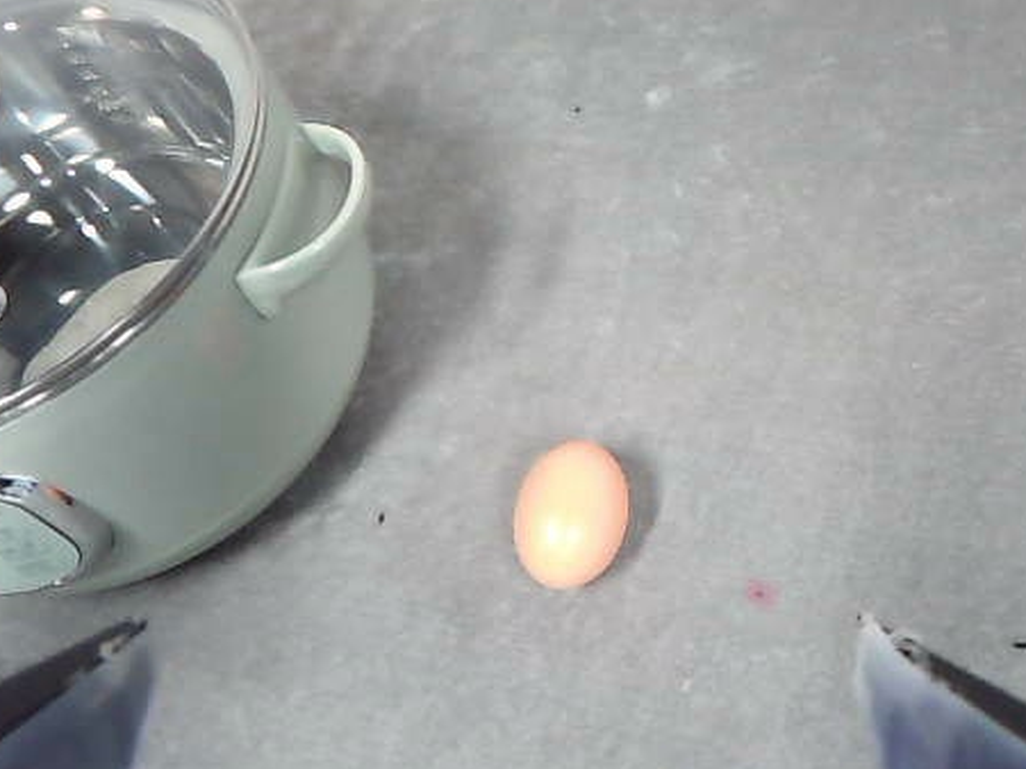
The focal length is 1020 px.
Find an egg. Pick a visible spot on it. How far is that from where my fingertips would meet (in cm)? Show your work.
Where the fingertips would meet: at (538, 696), depth ~ 12.3 cm
Egg: at (569, 519), depth ~ 37.3 cm
Ahead = object depth - fingertip depth = 37.3 - 12.3 = 25.0 cm
Right of the fingertips ~ 1.3 cm
Down from the fingertips ~ -0.4 cm
Total distance = sqrt(ahead**2 + right**2 + down**2) = sqrt(25.0**2 + 1.3**2 + (-0.4)**2) = 25.0 cm
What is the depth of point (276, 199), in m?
0.360
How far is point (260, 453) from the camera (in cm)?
39.1
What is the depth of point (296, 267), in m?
0.347
